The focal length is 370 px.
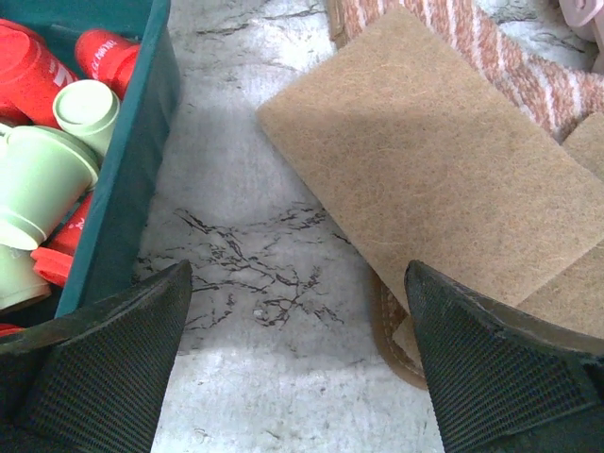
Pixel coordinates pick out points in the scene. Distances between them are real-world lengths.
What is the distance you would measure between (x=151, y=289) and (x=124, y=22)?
157 millimetres

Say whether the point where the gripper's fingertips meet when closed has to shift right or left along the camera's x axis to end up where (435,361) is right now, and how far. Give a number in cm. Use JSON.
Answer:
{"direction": "right", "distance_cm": 4.7}

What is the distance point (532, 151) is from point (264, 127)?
126 mm

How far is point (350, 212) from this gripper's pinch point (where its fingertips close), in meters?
0.044

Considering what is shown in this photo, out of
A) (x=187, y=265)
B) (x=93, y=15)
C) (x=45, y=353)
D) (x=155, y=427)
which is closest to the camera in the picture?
(x=45, y=353)

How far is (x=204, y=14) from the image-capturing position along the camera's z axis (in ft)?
0.710

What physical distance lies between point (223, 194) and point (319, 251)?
0.187ft

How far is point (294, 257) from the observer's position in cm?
18.4

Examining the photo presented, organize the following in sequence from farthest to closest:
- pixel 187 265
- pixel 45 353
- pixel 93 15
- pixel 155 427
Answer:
pixel 93 15
pixel 187 265
pixel 155 427
pixel 45 353

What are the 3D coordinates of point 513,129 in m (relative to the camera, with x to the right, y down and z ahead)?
(0.096, -0.045, 0.168)

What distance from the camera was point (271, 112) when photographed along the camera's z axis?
0.192m

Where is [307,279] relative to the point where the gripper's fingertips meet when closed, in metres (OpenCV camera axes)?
(0.007, 0.007, 0.033)

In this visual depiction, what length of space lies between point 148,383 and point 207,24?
19.7cm

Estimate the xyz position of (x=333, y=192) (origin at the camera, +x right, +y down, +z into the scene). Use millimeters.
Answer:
(14, -17, 176)

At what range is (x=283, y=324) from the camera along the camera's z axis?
0.176 m

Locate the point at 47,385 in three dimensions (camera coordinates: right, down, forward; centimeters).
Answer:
(-4.5, 2.8, 6.5)

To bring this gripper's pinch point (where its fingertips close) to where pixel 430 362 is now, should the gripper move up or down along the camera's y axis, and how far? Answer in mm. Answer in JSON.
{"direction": "down", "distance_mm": 26}

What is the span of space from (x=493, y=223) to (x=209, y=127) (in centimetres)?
14.7

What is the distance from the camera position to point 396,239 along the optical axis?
0.542 ft

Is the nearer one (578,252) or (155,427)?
(155,427)

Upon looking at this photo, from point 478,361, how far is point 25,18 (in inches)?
10.22

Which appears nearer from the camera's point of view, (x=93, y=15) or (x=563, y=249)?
(x=563, y=249)

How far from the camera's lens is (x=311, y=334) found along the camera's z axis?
0.175m

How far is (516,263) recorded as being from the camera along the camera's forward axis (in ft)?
0.505

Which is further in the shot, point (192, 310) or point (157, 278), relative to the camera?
point (192, 310)

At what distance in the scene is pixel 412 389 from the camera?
0.562ft

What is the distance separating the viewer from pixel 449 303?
0.106 metres
